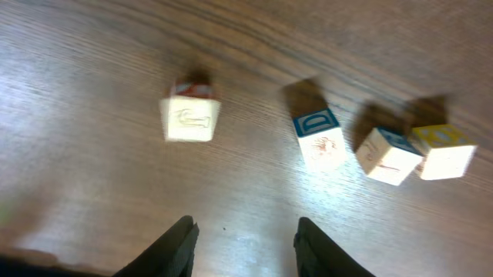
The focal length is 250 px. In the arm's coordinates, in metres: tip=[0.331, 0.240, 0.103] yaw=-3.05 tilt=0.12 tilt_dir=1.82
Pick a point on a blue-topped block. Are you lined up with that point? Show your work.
Blue-topped block: at (319, 121)
Where the gripper would land: (242, 105)
Error right in the image ~ 0.055 m
Error up in the image ~ -0.004 m
Image right, in the arm's axes = (cos(yaw), sin(yaw)) = (cos(-3.05), sin(-3.05)) = (-0.996, -0.091)
Image up, in the arm's axes = (-sin(yaw), cos(yaw)) = (0.091, -0.996)
Move = error right * image right + error up * image up = 0.055 * (-0.996, -0.091) + (-0.004) * (0.091, -0.996) = (-0.055, -0.001) m
New position = tip + move = (0.331, 0.240) + (-0.055, -0.001) = (0.276, 0.239) m
Distance to move = sqrt((-0.055)**2 + (-0.001)**2) = 0.055 m
Lined up (within 0.02 m)? 0.055 >= 0.02, so no
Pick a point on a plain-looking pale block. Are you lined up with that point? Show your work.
Plain-looking pale block: at (389, 158)
Where the gripper would land: (242, 105)
Error right in the image ~ 0.107 m
Error up in the image ~ -0.027 m
Image right, in the arm's axes = (cos(yaw), sin(yaw)) = (cos(-3.05), sin(-3.05)) = (-0.996, -0.091)
Image up, in the arm's axes = (-sin(yaw), cos(yaw)) = (0.091, -0.996)
Move = error right * image right + error up * image up = 0.107 * (-0.996, -0.091) + (-0.027) * (0.091, -0.996) = (-0.109, 0.017) m
New position = tip + move = (0.331, 0.240) + (-0.109, 0.017) = (0.222, 0.257) m
Distance to move = sqrt((-0.109)**2 + 0.017**2) = 0.110 m
Lined up (within 0.02 m)? 0.110 >= 0.02, so no
